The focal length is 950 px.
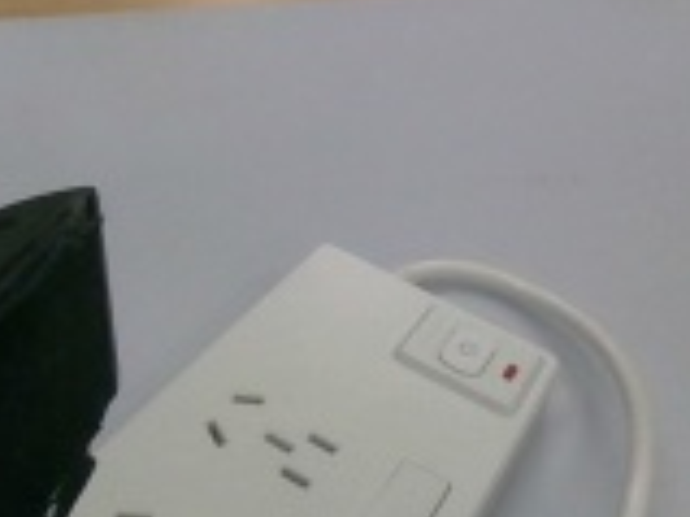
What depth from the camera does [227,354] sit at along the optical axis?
26.6 centimetres

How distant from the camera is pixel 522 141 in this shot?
1.383ft

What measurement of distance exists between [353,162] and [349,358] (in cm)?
13.7

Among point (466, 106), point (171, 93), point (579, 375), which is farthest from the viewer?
point (466, 106)

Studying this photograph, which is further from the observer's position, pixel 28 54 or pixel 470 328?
pixel 28 54

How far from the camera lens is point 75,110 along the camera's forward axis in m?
0.39

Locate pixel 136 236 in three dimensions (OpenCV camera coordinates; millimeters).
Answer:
(-72, -8, 335)

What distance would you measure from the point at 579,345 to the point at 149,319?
0.471 ft

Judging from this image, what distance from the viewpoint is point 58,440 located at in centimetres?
8.6

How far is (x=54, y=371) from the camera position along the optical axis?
84 millimetres

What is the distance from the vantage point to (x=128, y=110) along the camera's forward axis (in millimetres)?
395

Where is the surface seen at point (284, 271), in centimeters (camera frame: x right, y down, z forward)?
(-2.0, 0.4, 33.2)

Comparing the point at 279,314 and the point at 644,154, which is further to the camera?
the point at 644,154

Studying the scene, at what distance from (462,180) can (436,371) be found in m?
0.14

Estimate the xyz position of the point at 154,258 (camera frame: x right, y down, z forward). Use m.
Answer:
(-0.064, -0.001, 0.328)

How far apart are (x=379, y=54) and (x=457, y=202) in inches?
4.85

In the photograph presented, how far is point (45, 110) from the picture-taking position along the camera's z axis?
38.7 centimetres

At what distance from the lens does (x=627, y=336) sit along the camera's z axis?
33.0 cm

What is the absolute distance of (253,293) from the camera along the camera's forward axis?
32.1 cm

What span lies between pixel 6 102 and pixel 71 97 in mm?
25

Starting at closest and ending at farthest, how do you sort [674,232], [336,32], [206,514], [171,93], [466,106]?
[206,514] < [674,232] < [171,93] < [466,106] < [336,32]

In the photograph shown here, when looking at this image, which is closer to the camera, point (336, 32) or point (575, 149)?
point (575, 149)

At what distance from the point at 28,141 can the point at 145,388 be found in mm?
133
